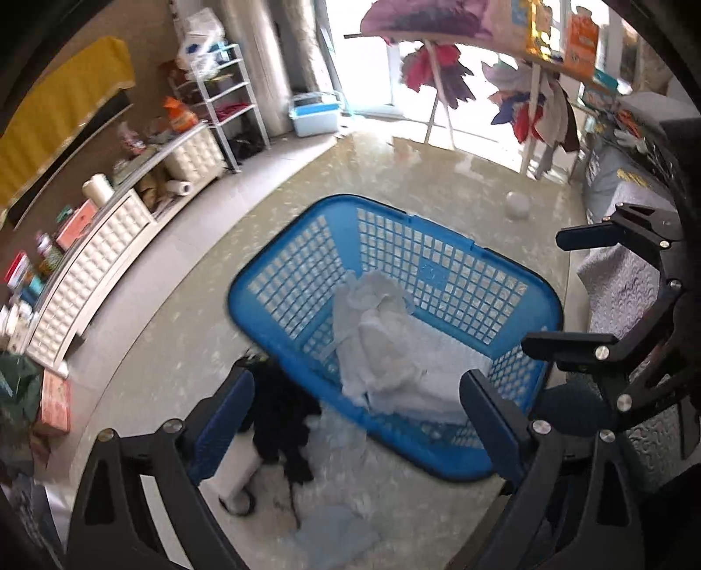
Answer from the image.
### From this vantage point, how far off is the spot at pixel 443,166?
522mm

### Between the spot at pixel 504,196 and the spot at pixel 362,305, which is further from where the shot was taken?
the spot at pixel 504,196

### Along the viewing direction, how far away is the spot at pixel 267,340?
203mm

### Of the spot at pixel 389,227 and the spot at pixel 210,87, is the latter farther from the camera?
yes

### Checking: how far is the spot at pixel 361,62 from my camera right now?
1378mm

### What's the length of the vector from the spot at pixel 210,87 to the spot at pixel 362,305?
1583mm

